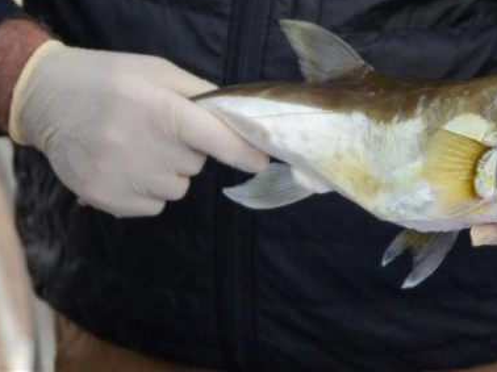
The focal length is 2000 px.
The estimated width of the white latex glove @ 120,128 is 0.11 meters.
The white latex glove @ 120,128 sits 1.36 meters from the camera.
